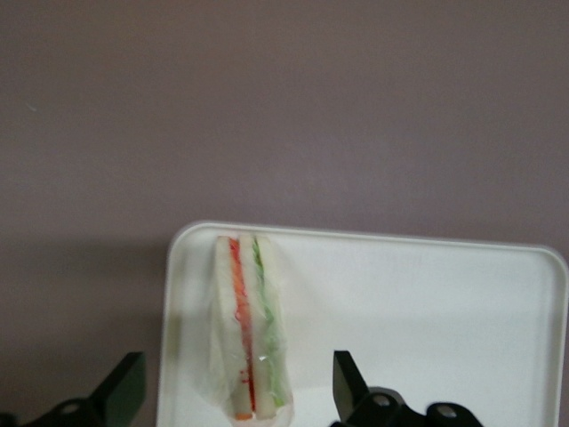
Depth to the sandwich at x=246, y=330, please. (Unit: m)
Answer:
About 0.266 meters
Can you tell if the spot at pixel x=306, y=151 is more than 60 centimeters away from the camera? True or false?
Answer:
False
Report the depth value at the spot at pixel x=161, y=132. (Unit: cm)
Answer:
About 31.9 centimeters
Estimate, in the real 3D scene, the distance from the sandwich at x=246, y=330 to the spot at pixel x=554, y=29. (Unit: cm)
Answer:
About 42.2 centimeters
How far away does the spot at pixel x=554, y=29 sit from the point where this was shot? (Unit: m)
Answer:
About 0.353 meters
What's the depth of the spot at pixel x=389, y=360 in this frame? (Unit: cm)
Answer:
About 33.1 centimeters
